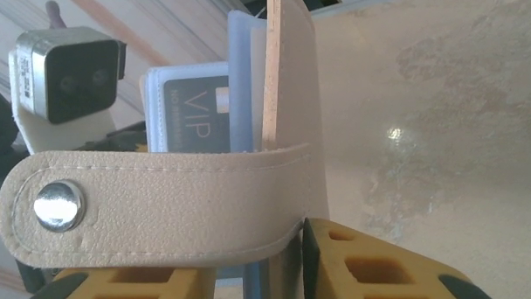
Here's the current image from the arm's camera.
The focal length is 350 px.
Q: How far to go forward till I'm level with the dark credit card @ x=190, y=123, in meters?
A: 0.056 meters along the approach axis.
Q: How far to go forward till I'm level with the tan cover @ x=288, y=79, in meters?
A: 0.029 meters along the approach axis.
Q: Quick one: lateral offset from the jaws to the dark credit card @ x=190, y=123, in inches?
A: That's 1.2 inches left.
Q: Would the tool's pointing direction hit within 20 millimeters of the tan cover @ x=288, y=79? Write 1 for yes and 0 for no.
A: 0
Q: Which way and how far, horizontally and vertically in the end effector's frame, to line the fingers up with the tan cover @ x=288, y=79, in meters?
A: You'd move 0.008 meters right and 0.034 meters up.
